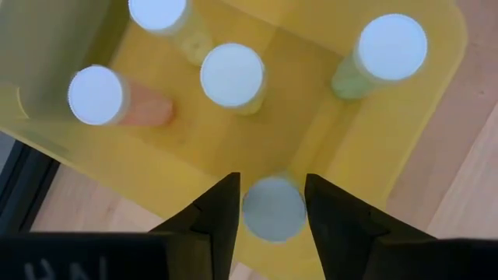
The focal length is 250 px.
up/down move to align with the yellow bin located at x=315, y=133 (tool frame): 6mm up
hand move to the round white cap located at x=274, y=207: 1mm to the left, then 3mm down, then 11mm back
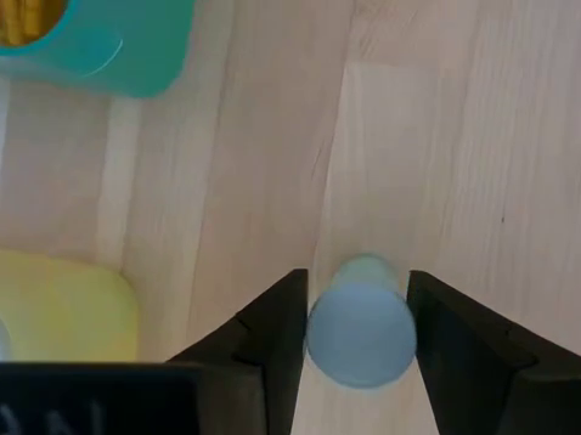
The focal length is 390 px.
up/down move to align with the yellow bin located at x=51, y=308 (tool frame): 8mm down
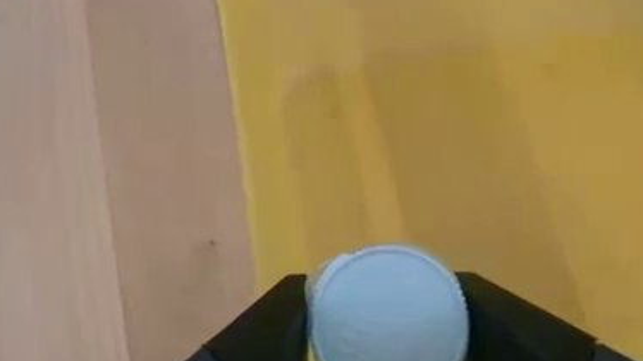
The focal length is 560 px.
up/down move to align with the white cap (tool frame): 7mm up
